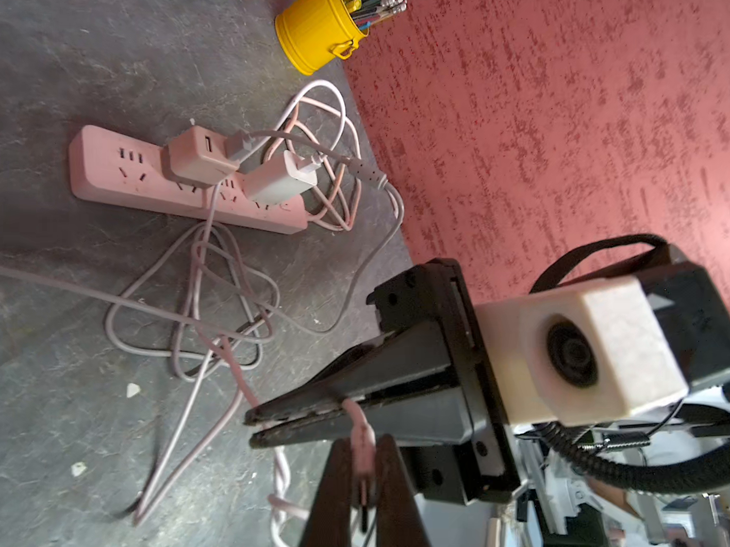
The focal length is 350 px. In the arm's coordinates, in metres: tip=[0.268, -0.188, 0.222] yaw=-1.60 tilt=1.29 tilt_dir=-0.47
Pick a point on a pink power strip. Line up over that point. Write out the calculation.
Pink power strip: pixel (116, 175)
Going straight down, the gripper lands at: (47, 481)
Offset right in the image ≈ -0.041 m (as if seen from straight overhead; perspective puts the point's pixel right of the landing spot)
Offset up in the image ≈ 0.171 m
Image right, in the arm's axes = (cos(yaw), sin(yaw)) = (cos(-1.60), sin(-1.60)) = (-0.029, -1.000)
Image up, in the arm's axes = (-sin(yaw), cos(yaw)) = (1.000, -0.029)
Move = offset right · image right + offset up · image up = -0.041 · (-0.029, -1.000) + 0.171 · (1.000, -0.029) = (0.172, 0.036) m
New position = tip + move = (0.268, -0.188) + (0.172, 0.036) = (0.440, -0.152) m
Length of the move = √(0.172² + 0.036²) = 0.176 m
Lined up before the move (within 0.02 m)? 0.176 ≥ 0.02, so no
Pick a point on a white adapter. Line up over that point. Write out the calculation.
White adapter: pixel (285, 175)
Going straight down, the gripper lands at: (47, 481)
Offset right in the image ≈ 0.061 m
Offset up in the image ≈ 0.228 m
Image right, in the arm's axes = (cos(yaw), sin(yaw)) = (cos(-1.60), sin(-1.60)) = (-0.029, -1.000)
Image up, in the arm's axes = (-sin(yaw), cos(yaw)) = (1.000, -0.029)
Move = offset right · image right + offset up · image up = 0.061 · (-0.029, -1.000) + 0.228 · (1.000, -0.029) = (0.226, -0.068) m
New position = tip + move = (0.268, -0.188) + (0.226, -0.068) = (0.494, -0.256) m
Length of the move = √(0.226² + (-0.068)²) = 0.236 m
Lined up before the move (within 0.02 m)? 0.236 ≥ 0.02, so no
